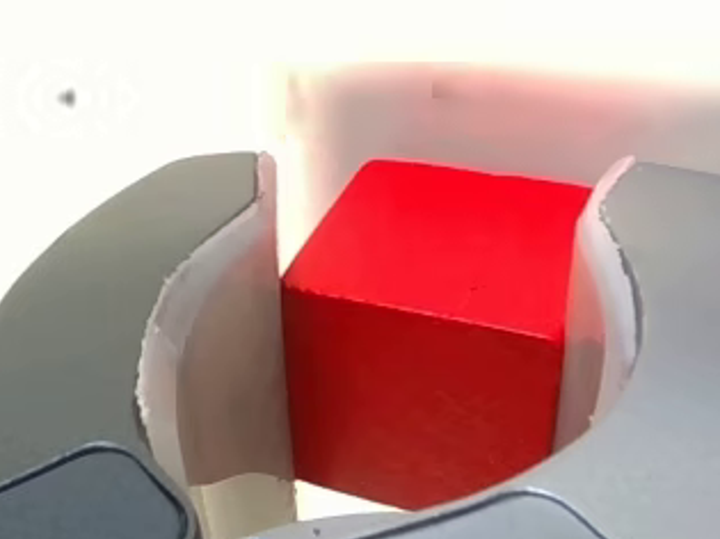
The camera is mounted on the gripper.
what depth is the spot at (536,441) at
In mm, please. Just the number. -> 117
Estimate the camera's range to the spot at (513,87). In mm, please. Just the number. -> 152
Say the depth of the spot at (126,480). In mm, please. Just the number. -> 70
How far is the spot at (442,65) from where the picture was taken (mm)? Just the number. -> 154
For this photo, is the spot at (485,154) or the spot at (453,460) closer to the camera? -> spot at (453,460)
The spot at (453,460) from the spot at (536,441), distance (mm)? Just the number. -> 12
depth of the spot at (241,39)
In mm, please. Just the number. -> 163
If you stretched a string from the spot at (442,65) straight to the spot at (241,39), how long would it be (mm)? Just the number. -> 38
